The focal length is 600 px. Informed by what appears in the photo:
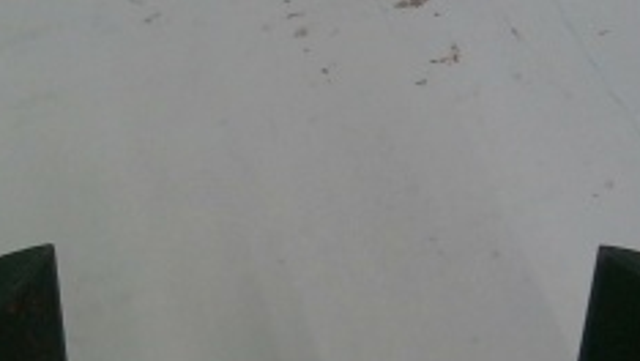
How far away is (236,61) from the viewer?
261 mm

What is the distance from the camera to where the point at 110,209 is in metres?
0.226

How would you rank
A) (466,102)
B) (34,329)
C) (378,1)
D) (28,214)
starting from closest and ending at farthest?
(34,329), (28,214), (466,102), (378,1)

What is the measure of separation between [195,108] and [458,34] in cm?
12.0

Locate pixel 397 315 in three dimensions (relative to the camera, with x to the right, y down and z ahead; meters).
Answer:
(0.028, 0.049, 0.215)

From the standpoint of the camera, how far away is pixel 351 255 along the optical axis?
22.4 cm

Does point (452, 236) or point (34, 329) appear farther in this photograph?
point (452, 236)

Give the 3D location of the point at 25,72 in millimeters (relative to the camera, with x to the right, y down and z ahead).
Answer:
(-127, -47, 251)

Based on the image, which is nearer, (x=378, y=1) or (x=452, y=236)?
(x=452, y=236)

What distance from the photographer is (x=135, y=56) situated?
0.259 metres

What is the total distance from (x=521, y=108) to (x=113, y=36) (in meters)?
0.178

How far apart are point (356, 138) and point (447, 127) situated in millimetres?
38

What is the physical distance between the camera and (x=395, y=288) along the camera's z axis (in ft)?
0.722

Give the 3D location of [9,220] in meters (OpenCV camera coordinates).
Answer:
(-0.120, 0.015, 0.220)

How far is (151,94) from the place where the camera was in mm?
251

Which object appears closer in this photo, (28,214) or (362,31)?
(28,214)

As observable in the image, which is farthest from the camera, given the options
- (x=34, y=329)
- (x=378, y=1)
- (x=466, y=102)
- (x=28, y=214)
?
(x=378, y=1)

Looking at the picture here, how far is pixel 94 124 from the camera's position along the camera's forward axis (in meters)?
0.242

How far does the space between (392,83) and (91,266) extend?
145mm

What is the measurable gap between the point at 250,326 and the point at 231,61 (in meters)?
0.117

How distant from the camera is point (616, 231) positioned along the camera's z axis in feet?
0.780

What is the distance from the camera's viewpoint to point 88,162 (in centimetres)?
23.4

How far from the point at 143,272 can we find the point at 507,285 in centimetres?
13.5
